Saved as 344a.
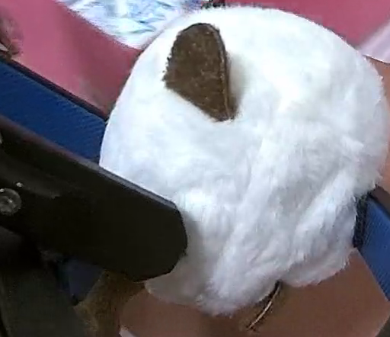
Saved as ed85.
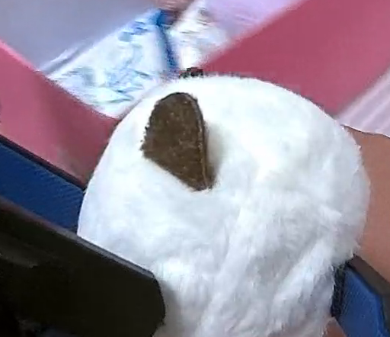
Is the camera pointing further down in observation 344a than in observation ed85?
yes
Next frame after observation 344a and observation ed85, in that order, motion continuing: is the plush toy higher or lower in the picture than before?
lower
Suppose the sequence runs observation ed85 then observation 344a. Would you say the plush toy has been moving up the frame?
yes
